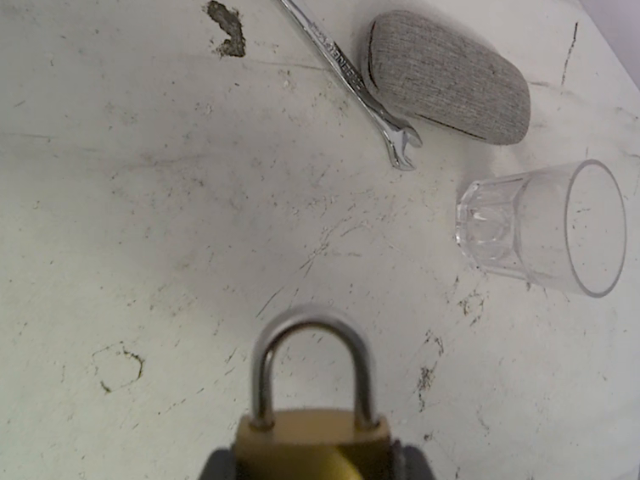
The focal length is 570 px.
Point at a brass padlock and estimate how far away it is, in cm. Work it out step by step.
Location: (312, 455)
Opposite edges: (234, 454), (390, 454)
Size in the image = 390 - 234 = 156 px
Actual size ≈ 2.4 cm
Distance = focal length · actual size / size in the image = 570 · 2.4 / 156 = 8.8 cm
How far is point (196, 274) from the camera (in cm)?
29.2
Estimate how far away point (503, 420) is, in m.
0.442
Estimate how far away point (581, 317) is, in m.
0.529
